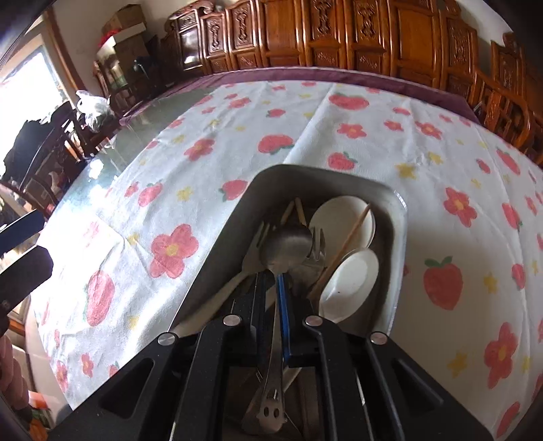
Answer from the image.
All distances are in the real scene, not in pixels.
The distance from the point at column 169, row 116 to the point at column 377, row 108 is 50.7 centimeters.
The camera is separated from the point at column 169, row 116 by 46.2 centimeters.
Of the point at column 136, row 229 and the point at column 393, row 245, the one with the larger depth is the point at column 136, row 229.
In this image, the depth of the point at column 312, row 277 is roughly 14.5 centimeters.
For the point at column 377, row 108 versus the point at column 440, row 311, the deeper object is the point at column 377, row 108.
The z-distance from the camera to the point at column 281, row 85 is 42.1 centimeters.
